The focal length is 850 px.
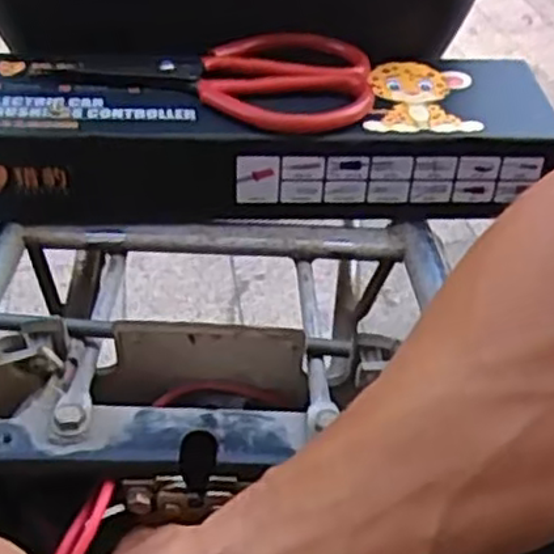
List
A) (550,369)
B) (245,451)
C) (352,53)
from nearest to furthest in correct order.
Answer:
(550,369)
(245,451)
(352,53)

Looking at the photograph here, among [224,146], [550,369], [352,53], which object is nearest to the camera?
[550,369]

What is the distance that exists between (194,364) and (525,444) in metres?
0.195

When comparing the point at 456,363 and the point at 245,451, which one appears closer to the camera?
the point at 456,363

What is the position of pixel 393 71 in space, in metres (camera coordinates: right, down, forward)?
(0.071, -0.125, 0.512)

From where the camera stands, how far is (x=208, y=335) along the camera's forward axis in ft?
1.312

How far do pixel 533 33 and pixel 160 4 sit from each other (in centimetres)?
226.6

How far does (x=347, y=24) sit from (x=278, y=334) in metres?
0.245

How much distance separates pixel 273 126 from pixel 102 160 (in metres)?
0.093

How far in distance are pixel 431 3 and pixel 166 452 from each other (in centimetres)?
31.2

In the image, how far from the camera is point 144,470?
36.5 centimetres

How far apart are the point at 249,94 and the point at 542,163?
6.64 inches

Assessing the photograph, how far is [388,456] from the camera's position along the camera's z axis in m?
0.286

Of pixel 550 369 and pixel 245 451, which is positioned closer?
pixel 550 369

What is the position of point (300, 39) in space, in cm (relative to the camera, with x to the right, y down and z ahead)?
(1.5, -14.7, 52.6)

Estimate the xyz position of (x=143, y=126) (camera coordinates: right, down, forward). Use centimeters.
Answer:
(-7.2, -8.1, 45.8)

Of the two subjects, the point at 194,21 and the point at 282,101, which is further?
the point at 194,21

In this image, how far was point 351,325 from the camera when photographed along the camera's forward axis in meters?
0.537

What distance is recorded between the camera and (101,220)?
0.484 m

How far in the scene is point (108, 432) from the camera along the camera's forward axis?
1.232ft

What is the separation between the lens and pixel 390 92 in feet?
1.626

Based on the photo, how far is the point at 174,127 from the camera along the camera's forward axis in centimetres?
45.7

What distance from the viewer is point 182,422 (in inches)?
15.01
